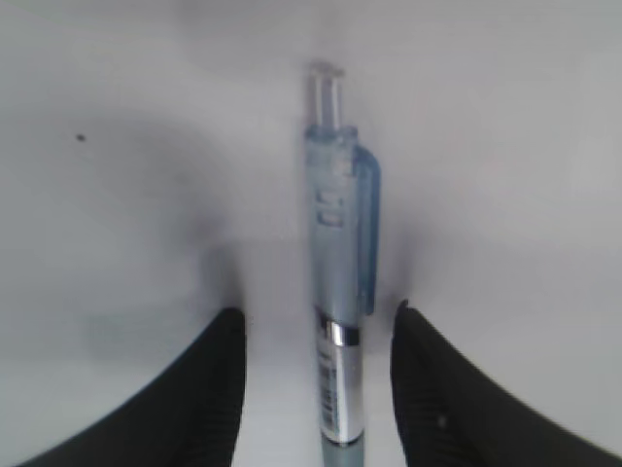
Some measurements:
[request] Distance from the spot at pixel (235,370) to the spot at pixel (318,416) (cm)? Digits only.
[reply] 4.0
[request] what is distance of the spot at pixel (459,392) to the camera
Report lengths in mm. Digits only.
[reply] 81
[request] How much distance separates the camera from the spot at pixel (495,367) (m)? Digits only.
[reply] 0.132
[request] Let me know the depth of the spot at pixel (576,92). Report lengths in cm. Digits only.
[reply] 10.0
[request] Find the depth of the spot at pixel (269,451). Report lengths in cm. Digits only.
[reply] 13.6
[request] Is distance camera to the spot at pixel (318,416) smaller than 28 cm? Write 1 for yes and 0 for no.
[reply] 1
